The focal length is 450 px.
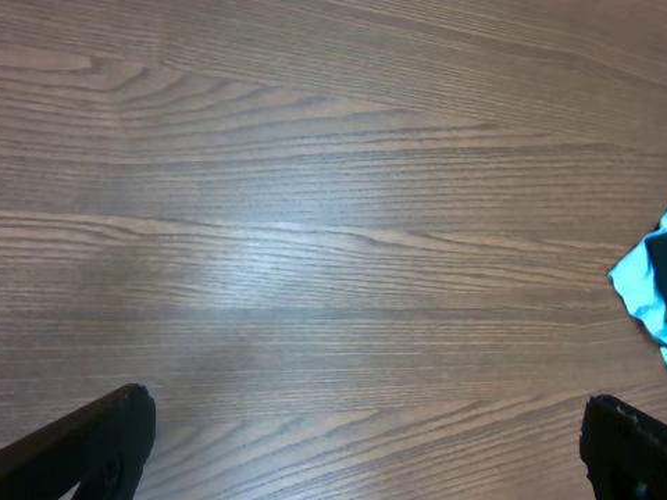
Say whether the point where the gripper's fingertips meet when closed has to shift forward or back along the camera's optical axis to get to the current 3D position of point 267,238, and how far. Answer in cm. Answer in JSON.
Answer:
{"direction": "forward", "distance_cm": 29.4}

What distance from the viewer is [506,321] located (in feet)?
1.475

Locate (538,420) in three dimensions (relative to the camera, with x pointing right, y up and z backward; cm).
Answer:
(21.3, -17.7, -45.2)

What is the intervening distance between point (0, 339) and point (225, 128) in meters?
0.224

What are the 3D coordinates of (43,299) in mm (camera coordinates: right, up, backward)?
(-209, -36, -342)

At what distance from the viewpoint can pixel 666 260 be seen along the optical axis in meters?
0.505

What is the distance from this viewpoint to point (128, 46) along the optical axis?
0.371m

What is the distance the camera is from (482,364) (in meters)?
0.438

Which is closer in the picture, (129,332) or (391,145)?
(129,332)

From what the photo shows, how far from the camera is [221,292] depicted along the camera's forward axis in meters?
0.376

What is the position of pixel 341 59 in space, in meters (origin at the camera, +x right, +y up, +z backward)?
(0.008, 0.178, -0.420)

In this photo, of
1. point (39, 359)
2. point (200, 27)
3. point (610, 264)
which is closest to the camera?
point (39, 359)

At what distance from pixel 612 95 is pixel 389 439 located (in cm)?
46.9

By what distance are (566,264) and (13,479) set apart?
0.509 metres

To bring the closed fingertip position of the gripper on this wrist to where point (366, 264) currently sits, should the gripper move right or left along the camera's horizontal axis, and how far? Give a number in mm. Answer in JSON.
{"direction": "right", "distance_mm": 23}

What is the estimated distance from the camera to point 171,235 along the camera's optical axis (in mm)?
369

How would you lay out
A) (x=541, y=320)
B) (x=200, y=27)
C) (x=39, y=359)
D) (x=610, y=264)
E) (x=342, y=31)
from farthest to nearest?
(x=610, y=264) > (x=541, y=320) > (x=342, y=31) > (x=200, y=27) > (x=39, y=359)

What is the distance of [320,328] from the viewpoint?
15.59 inches

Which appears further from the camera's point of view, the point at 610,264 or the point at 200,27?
the point at 610,264

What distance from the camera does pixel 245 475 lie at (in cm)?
37.1

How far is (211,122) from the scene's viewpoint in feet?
1.260

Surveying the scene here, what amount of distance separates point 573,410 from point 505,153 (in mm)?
286

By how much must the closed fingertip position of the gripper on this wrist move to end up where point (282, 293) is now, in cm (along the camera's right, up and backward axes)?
(-4.9, -0.3, -29.5)

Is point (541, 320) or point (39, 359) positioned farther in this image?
point (541, 320)

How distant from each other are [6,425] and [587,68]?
2.124 feet

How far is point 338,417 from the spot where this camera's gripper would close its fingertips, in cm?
32.0

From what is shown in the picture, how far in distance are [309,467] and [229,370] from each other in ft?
0.355
